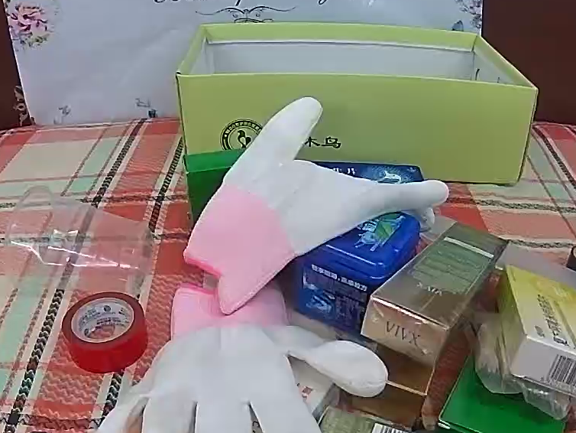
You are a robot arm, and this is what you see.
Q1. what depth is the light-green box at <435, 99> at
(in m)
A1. 0.384 meters.

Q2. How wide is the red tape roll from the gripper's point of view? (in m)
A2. 0.045 meters.

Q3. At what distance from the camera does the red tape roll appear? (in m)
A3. 0.305 meters.

